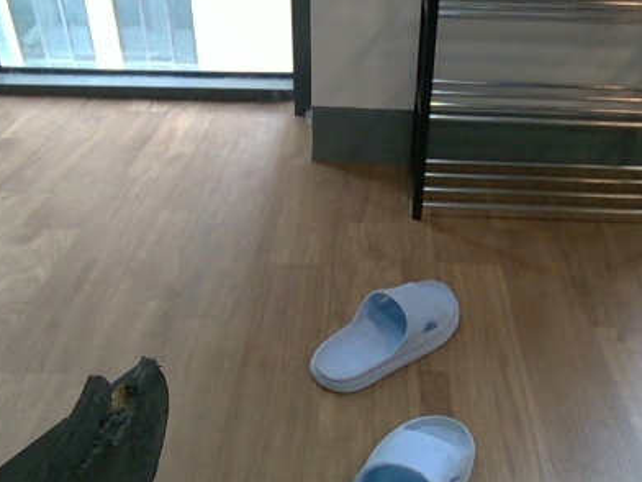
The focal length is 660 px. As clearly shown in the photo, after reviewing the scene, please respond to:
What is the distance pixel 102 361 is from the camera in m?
0.86

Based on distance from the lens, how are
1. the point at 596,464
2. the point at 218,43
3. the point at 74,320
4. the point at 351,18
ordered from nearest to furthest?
the point at 596,464 < the point at 74,320 < the point at 351,18 < the point at 218,43

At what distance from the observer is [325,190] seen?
4.040 feet

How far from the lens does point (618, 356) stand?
817mm

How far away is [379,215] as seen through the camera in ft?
3.76

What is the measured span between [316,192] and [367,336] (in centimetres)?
44.1

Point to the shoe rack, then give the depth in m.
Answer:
[565,9], 1.077 m

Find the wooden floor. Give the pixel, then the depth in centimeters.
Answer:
(92,254), 107.2 centimeters

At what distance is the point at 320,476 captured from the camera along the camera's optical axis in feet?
2.29

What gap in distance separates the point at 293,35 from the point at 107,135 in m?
0.51

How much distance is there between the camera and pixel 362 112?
4.257 ft

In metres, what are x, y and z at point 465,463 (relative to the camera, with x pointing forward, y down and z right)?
(0.672, 0.232, 0.152)

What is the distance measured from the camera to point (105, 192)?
4.115 feet

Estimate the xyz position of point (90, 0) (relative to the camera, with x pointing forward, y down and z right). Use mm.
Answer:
(1800, -646, -617)

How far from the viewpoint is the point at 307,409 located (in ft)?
2.54

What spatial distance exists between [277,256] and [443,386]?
1.213 ft

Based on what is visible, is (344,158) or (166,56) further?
(166,56)

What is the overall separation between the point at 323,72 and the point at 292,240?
1.233ft

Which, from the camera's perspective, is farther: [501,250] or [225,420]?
[501,250]
